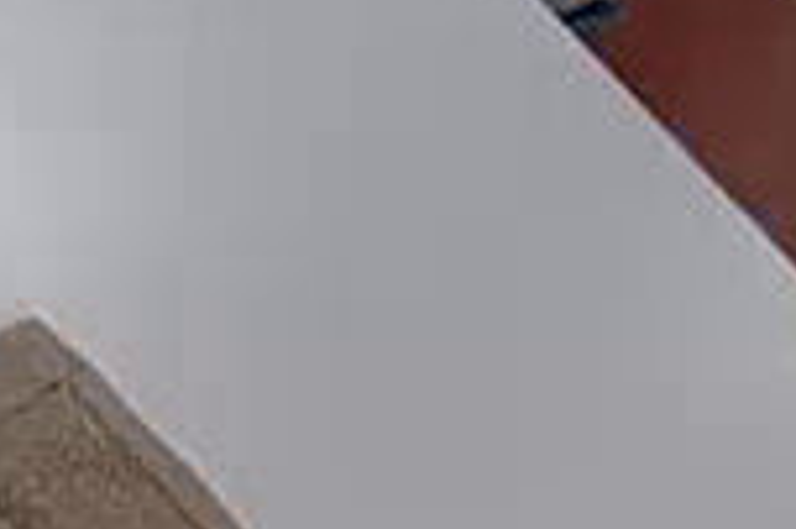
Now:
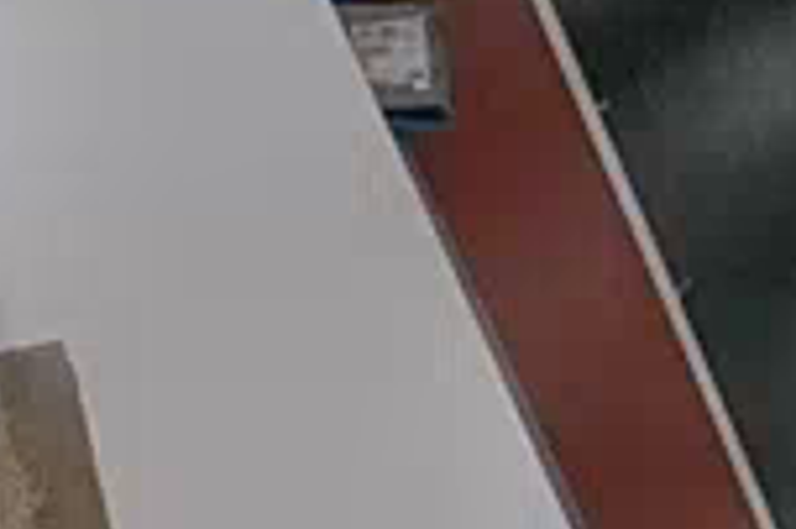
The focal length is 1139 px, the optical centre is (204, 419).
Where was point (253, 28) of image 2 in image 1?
out of view
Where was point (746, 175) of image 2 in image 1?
out of view
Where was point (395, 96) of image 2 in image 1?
[554, 2]
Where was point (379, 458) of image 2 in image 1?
[622, 341]
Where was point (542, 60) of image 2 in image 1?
out of view
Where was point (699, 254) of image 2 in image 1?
out of view
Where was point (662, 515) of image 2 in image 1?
out of view
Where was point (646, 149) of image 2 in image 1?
out of view
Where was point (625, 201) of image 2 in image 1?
out of view
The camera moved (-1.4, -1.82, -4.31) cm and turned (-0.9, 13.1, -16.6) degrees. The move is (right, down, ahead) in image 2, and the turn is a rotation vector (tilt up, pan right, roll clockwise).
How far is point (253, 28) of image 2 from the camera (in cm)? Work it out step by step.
Match in image 1: out of view, so can't triangulate
Estimated depth ≈ 43.0 cm
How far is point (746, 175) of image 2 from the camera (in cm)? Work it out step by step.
Match in image 1: out of view, so can't triangulate
Estimated depth ≈ 362.8 cm
